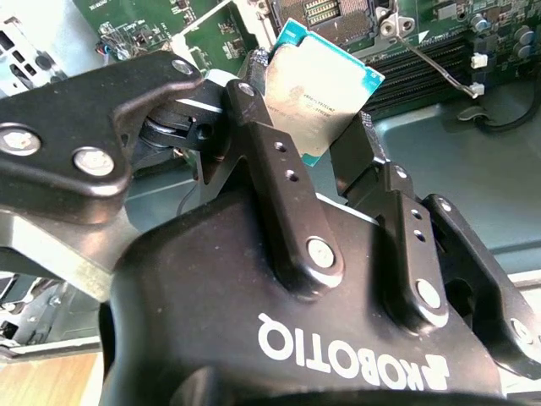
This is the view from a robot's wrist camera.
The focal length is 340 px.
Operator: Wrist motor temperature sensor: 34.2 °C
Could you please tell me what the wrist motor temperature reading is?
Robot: 34.2 °C
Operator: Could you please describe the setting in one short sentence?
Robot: It is the inside of an open computer or server chassis with green circuit boards.
Operator: Find the distance between the cpu @ (325, 81) and point (248, 113).
Robot: Just about 1.9 inches.
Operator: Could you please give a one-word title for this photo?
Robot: Robotics
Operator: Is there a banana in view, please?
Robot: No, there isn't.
